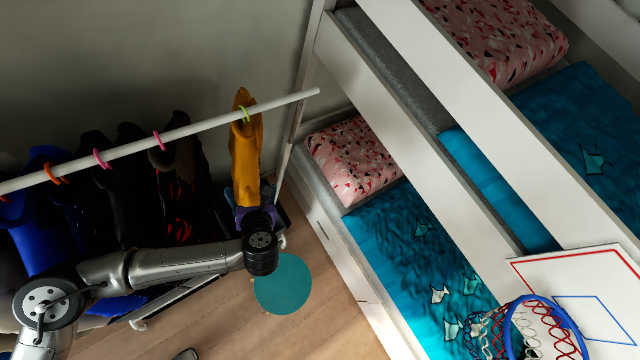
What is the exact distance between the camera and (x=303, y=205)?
1966 mm

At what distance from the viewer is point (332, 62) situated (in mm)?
952

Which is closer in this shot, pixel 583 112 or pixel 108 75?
pixel 108 75

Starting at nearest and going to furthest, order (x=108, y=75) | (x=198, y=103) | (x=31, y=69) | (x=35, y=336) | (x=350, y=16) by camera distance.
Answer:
(x=35, y=336), (x=31, y=69), (x=108, y=75), (x=350, y=16), (x=198, y=103)

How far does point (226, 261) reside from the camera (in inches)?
17.99

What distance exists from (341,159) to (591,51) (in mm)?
1234

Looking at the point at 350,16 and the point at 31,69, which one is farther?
the point at 350,16

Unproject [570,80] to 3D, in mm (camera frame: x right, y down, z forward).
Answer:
(949, -377, 965)

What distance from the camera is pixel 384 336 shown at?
5.534 ft

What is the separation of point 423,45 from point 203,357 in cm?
194.1

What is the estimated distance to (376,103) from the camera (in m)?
0.85

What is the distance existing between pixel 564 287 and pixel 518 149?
34.0 cm

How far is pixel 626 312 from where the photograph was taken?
506 mm

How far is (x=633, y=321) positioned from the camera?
0.50 meters

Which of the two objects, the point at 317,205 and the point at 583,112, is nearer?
the point at 583,112

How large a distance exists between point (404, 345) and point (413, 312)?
0.833ft

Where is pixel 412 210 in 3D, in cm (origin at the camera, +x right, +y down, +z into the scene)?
(57.2, 18.9, 157.7)

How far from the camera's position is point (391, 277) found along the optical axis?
1392 millimetres

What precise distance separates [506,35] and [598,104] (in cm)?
45.1

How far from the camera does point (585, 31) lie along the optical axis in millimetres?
1072

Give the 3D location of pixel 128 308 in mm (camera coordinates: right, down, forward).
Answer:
(-626, 420, 834)

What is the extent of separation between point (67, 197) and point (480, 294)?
5.997ft

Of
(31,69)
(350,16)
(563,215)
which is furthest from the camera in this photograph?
(350,16)
